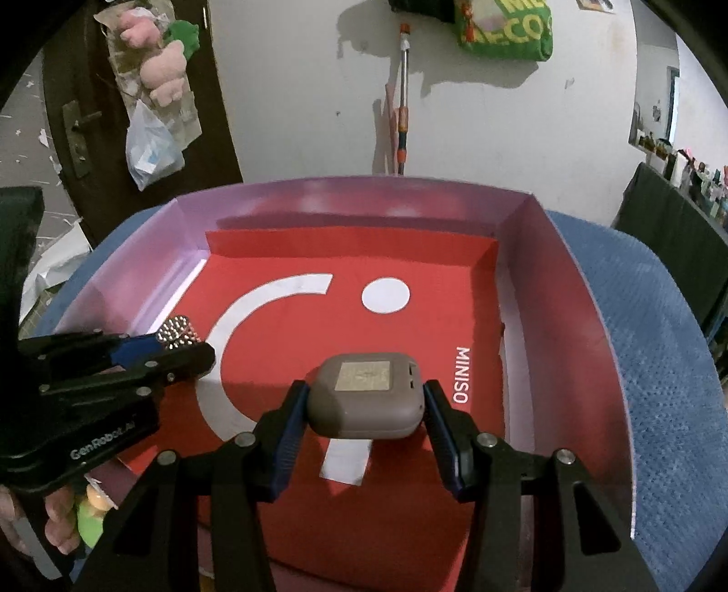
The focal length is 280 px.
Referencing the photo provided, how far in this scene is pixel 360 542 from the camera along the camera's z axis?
0.307 ft

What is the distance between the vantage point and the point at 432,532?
9.3cm

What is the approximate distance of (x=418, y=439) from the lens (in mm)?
125

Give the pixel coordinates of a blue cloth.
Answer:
(660, 346)

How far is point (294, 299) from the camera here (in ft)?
0.656

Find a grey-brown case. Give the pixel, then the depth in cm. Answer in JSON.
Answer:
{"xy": [364, 401], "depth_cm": 10.5}

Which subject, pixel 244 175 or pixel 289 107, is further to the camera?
pixel 244 175

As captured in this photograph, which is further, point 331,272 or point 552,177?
point 552,177

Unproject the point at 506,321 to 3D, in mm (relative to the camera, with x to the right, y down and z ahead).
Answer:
(91, 4, 164)

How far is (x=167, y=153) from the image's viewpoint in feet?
1.952

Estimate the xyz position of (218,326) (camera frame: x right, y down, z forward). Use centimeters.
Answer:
(-11.0, 0.8, 18.8)

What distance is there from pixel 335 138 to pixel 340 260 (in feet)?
3.341

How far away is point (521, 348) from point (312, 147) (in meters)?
1.178

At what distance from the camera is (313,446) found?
5.07 inches

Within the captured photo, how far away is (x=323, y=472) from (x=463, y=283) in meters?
0.151

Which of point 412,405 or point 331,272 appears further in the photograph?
point 331,272

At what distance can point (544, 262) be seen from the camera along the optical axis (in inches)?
5.22

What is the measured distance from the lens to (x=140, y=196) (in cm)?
63.2

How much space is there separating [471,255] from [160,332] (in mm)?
223

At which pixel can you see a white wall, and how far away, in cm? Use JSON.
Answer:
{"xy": [296, 91], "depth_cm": 82.2}
